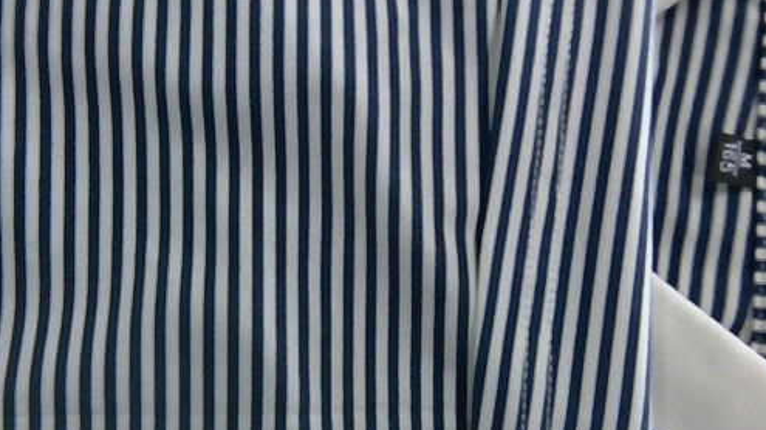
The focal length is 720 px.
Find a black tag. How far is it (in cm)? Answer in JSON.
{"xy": [732, 153], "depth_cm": 20.2}
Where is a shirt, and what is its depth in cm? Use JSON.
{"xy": [265, 212], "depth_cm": 19.1}
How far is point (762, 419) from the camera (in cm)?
19.0
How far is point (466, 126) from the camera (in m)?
0.196
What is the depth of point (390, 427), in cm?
19.2
